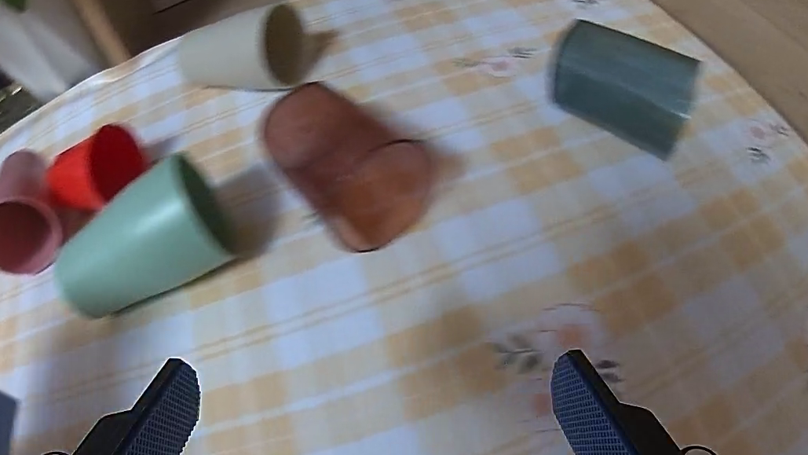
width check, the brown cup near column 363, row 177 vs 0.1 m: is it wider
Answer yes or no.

No

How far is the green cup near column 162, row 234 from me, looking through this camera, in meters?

0.240 m

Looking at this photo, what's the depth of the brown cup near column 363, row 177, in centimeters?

23.7 cm

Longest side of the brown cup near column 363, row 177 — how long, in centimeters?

10.6 cm

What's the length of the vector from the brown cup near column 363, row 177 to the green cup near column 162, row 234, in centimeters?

10.9 cm

